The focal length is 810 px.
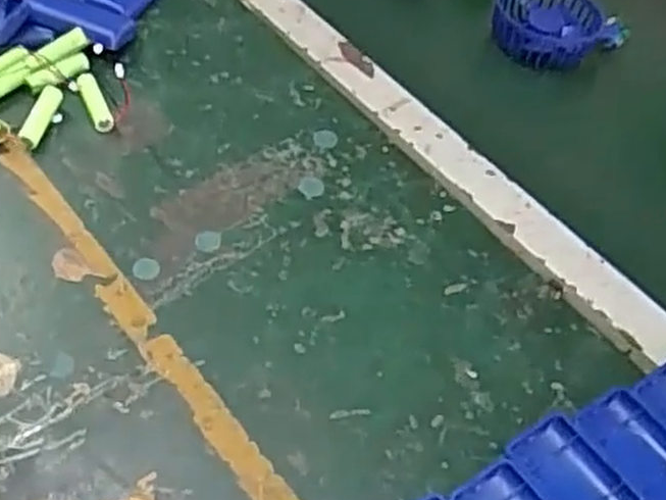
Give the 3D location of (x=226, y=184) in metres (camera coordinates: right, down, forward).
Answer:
(-0.076, -0.045, 0.566)

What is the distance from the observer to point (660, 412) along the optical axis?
1.559 feet

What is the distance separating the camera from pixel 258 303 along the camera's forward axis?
19.92 inches

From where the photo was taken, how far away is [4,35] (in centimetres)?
61.2

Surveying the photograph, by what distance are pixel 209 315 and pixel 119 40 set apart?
260 mm

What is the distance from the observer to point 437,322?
51.4 centimetres

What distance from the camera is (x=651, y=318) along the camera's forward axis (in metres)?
0.52

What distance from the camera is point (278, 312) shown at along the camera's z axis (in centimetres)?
50.3

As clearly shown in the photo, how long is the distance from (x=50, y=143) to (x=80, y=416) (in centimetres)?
21.9

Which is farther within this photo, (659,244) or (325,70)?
(659,244)

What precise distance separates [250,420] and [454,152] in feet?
0.86

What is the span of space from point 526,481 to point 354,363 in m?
0.12

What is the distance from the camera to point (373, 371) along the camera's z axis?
1.588 feet

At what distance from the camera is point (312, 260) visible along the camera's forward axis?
1.754 ft

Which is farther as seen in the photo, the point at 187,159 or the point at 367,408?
the point at 187,159

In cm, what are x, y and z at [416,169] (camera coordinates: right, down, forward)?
(5.9, -5.7, 59.4)

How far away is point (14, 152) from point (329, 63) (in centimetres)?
25.3

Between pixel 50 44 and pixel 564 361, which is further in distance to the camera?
pixel 50 44

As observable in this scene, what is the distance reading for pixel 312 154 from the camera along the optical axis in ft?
1.95

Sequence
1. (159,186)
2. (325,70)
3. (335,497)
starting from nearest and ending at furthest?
(335,497) → (159,186) → (325,70)

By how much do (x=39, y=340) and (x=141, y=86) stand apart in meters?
0.23

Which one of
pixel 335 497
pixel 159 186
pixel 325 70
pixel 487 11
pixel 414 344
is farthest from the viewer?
pixel 487 11

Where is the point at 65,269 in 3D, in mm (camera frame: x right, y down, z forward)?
(-172, 13, 508)
